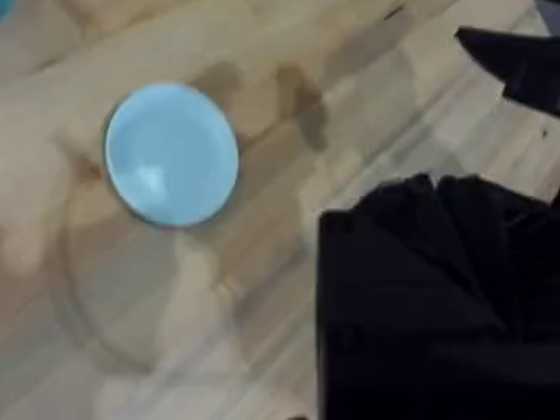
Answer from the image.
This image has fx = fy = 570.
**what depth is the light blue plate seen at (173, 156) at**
That's 46.1 cm.

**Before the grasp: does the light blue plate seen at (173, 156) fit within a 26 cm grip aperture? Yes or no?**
yes

